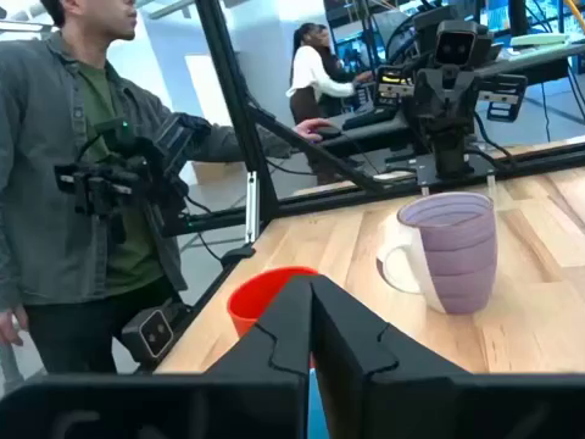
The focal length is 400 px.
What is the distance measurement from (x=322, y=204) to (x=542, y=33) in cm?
83.7

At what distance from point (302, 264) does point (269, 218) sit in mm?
257

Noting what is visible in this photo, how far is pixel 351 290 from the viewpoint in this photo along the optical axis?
19.13 inches

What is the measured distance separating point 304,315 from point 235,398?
0.147ft

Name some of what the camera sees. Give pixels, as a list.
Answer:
- person (5, 171)

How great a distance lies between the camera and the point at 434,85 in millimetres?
502

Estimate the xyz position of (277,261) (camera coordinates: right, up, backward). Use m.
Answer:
(-0.024, -0.066, -0.627)

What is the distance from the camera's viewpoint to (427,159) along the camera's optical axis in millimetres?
804

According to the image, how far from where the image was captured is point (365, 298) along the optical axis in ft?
1.52

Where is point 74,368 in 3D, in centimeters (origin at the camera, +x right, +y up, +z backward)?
(-42.9, -29.5, -76.5)

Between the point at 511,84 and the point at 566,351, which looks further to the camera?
the point at 511,84

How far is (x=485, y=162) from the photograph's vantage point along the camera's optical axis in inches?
28.18

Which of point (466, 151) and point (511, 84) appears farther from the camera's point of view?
point (466, 151)

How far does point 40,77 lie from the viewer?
2.276 feet

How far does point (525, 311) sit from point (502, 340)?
48mm

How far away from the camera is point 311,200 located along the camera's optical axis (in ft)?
2.79

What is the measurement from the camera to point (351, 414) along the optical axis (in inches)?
2.74

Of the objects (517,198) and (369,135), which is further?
(369,135)
